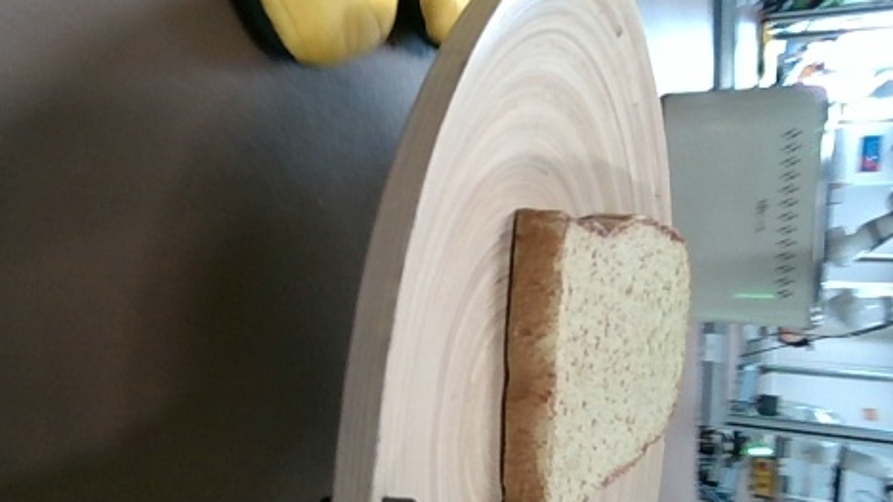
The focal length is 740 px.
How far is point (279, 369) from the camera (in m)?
0.246
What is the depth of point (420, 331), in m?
0.191
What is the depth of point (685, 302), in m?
0.333
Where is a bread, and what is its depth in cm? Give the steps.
Pixel: (600, 283)
Opposite edges: (586, 500), (604, 216)
Span in the image = √((604 - 586)² + (500 - 216)²) = 285 px
Physical span ≈ 10.4 cm
Depth = focal length × physical span / span in the image = 740 × 10.4 / 285 = 27.0 cm
